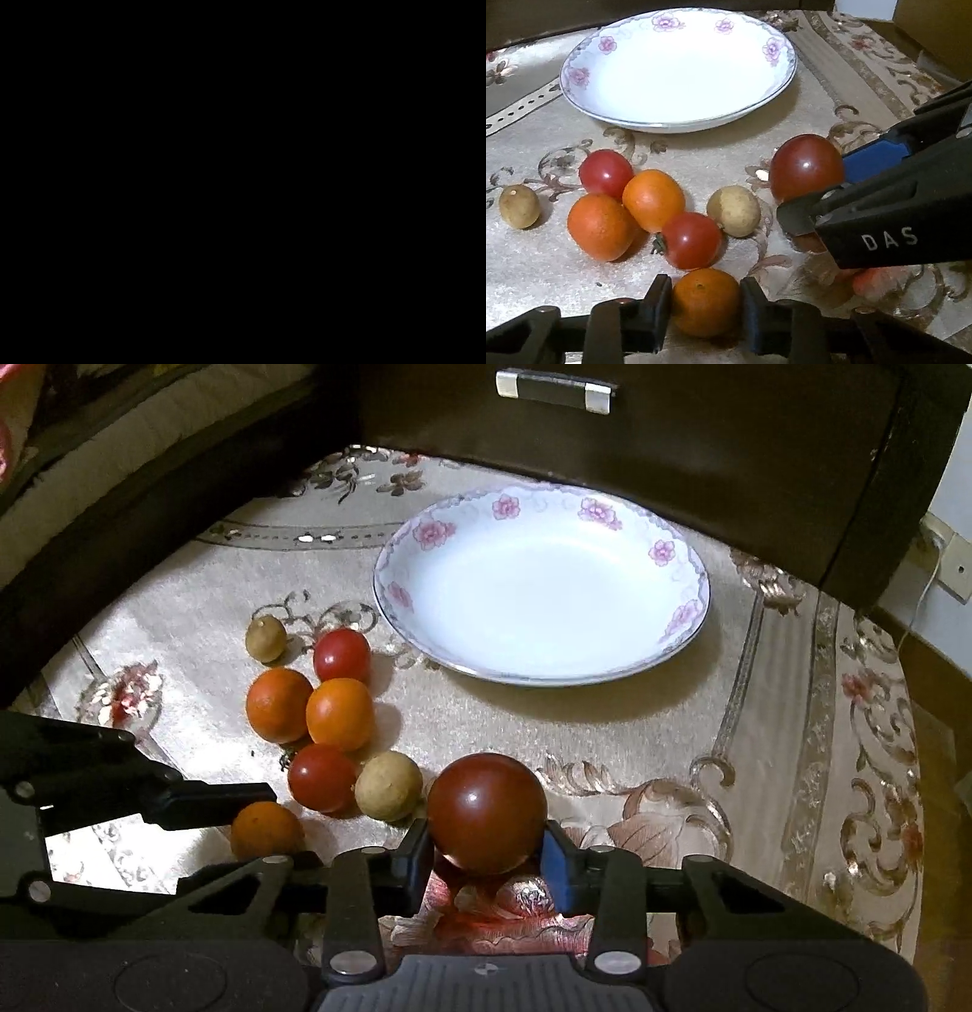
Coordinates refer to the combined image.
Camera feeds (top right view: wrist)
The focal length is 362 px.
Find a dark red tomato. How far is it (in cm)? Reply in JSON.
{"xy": [805, 167], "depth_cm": 17.3}
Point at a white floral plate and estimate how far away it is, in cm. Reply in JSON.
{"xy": [587, 59], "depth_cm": 27.7}
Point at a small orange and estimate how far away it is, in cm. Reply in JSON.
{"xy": [705, 303], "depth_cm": 13.9}
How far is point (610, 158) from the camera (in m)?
0.199
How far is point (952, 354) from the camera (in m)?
0.062
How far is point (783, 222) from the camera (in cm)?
18.1
